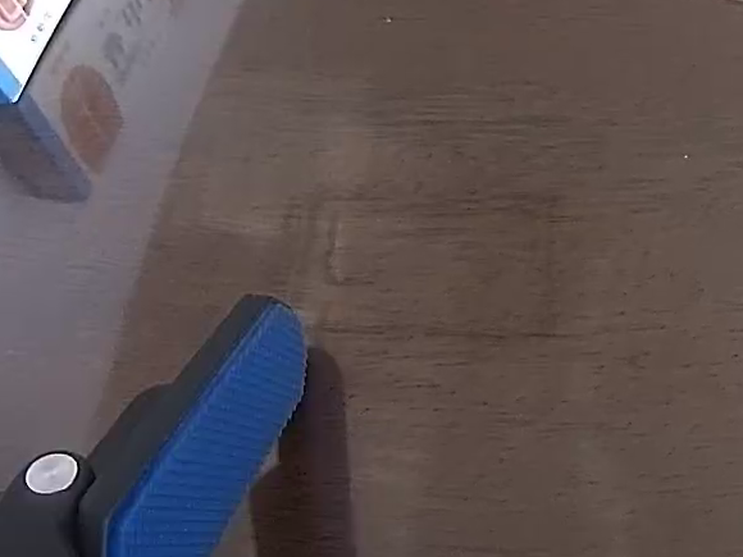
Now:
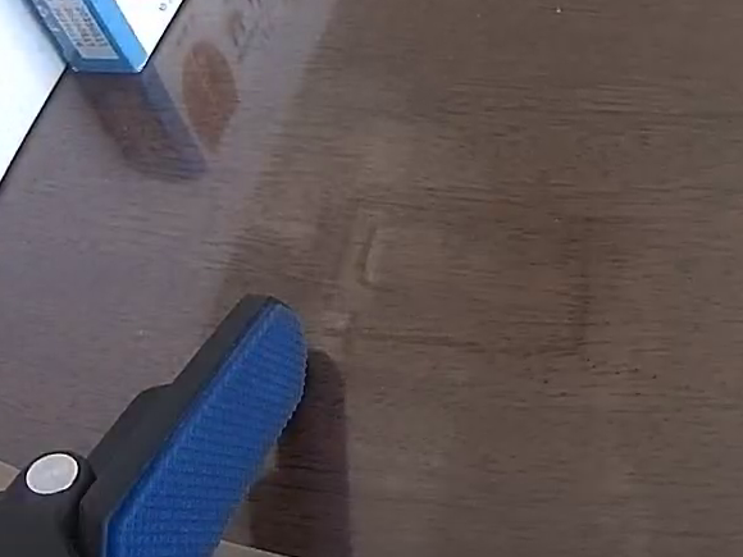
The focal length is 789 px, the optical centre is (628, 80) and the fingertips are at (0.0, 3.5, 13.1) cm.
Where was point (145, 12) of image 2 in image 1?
[16, 45]
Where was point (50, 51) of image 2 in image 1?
out of view
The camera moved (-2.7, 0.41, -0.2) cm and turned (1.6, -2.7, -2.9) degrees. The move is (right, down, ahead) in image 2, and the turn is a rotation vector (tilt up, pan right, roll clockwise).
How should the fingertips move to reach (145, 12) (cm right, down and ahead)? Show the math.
Same point in image 1: (16, 45)
Lens distortion: too large to triangulate
Estimated depth ≈ 15.2 cm
Right of the camera ≈ -10.8 cm
Down from the camera ≈ -1.5 cm
From the fingertips = (right, down, depth) - fingertips = (-10.8, -1.5, 15.2) - (0.0, 3.5, 13.1) = (-10.8, -5.0, 2.1) cm
Would closing now pinch that exact spot? no
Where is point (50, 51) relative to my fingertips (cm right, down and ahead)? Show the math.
Same point in image 1: out of view, so can't triangulate
Estimated depth ≈ 14.5 cm
Right of the camera ≈ -13.2 cm
Down from the camera ≈ -0.7 cm
From the fingertips = (right, down, depth) - fingertips = (-13.2, -0.7, 14.5) - (0.0, 3.5, 13.1) = (-13.2, -4.2, 1.4) cm
Would closing now pinch that exact spot? no
